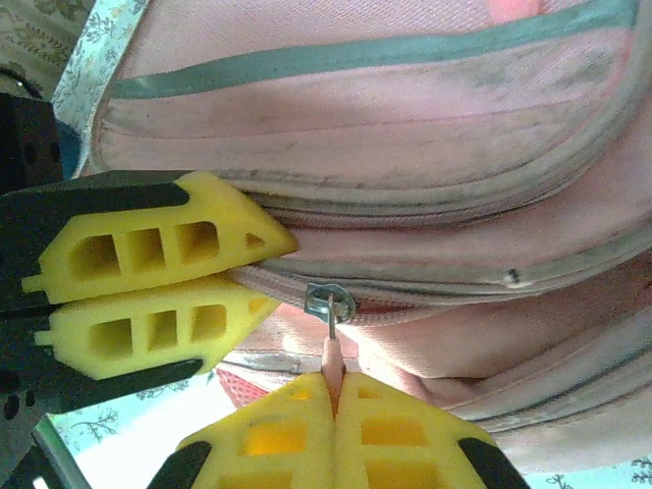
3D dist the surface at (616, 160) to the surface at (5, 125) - 16.6 cm.
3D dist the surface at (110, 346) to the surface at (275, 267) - 4.7 cm.
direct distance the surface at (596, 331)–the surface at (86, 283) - 12.8 cm.
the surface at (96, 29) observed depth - 47.1 cm.
